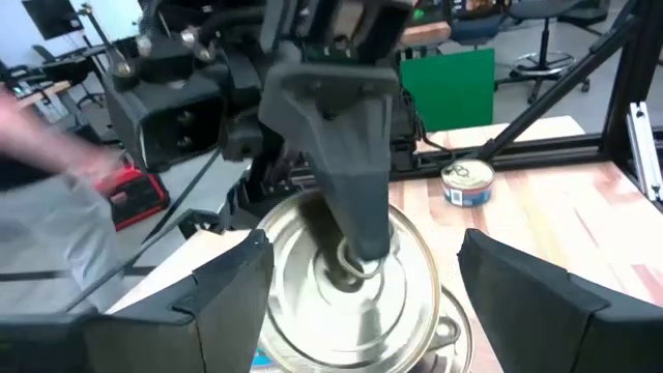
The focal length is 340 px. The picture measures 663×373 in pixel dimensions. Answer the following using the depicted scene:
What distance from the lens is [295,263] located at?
0.492ft

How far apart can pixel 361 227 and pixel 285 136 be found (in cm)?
4.9

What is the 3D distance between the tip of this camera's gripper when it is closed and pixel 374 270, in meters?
0.040

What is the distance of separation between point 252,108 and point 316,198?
2.36 inches

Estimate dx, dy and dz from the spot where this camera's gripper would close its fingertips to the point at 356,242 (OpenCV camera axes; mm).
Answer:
(-1, 2, 21)

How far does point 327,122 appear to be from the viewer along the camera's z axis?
0.469ft

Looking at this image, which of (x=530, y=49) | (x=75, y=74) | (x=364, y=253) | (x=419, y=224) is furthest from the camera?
(x=75, y=74)

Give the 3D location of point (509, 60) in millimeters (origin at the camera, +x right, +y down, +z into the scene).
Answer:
(1643, -1213, 3131)

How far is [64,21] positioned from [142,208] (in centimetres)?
250.7

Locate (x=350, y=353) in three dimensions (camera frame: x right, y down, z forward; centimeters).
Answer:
(0.7, 6.8, 13.8)

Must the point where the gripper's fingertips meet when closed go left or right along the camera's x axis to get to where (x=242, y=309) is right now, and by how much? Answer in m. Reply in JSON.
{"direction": "left", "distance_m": 0.032}

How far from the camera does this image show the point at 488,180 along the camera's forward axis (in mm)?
557

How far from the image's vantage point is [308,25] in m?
0.120

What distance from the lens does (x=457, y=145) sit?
72.9 centimetres

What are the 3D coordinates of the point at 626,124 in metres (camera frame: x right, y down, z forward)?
(0.473, -0.105, 0.537)

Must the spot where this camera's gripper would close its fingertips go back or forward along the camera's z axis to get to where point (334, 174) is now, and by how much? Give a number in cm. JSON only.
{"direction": "forward", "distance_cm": 2.4}

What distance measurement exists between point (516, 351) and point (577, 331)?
0.071 feet

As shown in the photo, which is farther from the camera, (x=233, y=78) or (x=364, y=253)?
(x=233, y=78)

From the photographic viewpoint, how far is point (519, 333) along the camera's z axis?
0.076m

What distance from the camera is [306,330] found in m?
0.141

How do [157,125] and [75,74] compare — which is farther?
[75,74]

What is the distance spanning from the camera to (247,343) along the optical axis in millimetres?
83

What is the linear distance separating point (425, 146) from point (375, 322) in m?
0.647

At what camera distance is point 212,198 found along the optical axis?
2577mm

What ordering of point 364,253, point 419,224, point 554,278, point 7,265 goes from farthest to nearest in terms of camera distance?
point 7,265
point 419,224
point 364,253
point 554,278

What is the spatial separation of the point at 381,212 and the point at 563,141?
0.651 meters

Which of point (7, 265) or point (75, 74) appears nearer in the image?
point (7, 265)
